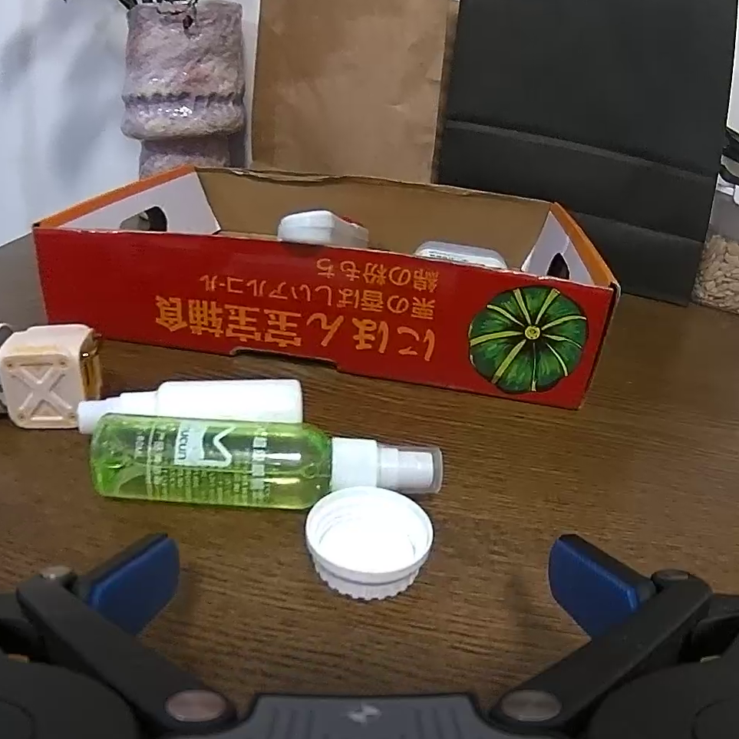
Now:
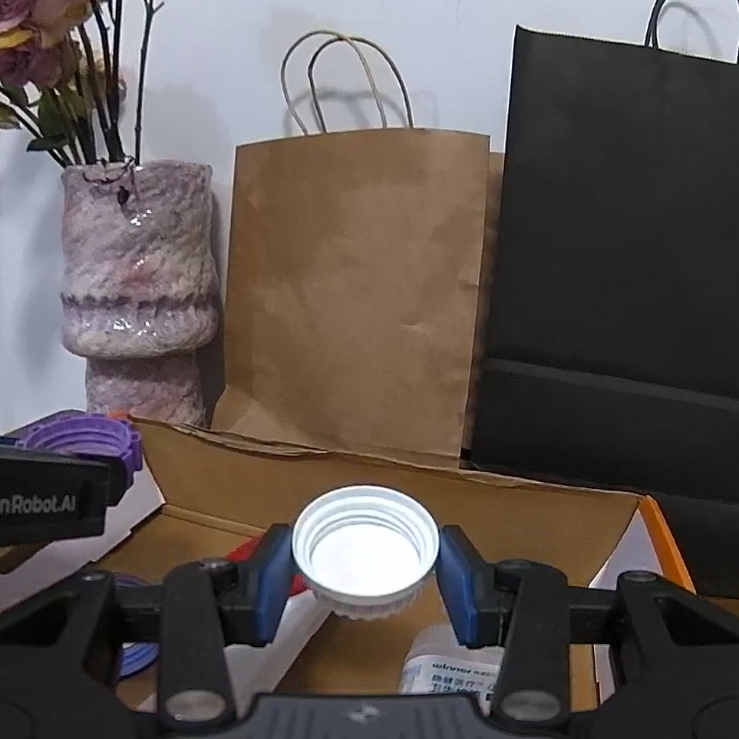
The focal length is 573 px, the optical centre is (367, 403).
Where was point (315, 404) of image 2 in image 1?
[325, 163]
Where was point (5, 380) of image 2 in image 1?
[37, 196]
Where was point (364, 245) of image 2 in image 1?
[362, 56]
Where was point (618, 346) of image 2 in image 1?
[533, 114]
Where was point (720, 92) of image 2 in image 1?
out of view
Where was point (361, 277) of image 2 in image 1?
[359, 76]
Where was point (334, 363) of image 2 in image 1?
[340, 133]
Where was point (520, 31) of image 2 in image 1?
out of view
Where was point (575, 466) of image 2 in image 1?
[507, 190]
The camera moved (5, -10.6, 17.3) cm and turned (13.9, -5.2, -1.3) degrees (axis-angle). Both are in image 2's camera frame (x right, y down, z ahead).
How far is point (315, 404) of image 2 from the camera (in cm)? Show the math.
Same point in image 1: (325, 163)
Lens distortion: too large to triangulate
Depth by eye ≈ 40.9 cm
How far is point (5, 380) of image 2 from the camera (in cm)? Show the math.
Same point in image 1: (37, 196)
Lens distortion: too large to triangulate
Depth by eye ≈ 63.6 cm
